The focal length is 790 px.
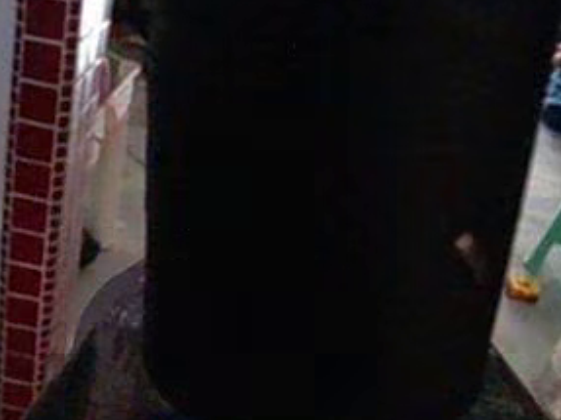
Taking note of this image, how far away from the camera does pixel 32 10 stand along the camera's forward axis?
82.4 centimetres

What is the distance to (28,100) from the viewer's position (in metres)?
0.864

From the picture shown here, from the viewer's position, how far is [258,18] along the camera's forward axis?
0.060 meters

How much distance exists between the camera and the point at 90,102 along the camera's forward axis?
3.205ft

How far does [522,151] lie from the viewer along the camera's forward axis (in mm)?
67

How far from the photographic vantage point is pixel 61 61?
2.771 feet

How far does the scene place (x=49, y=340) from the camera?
1008 millimetres
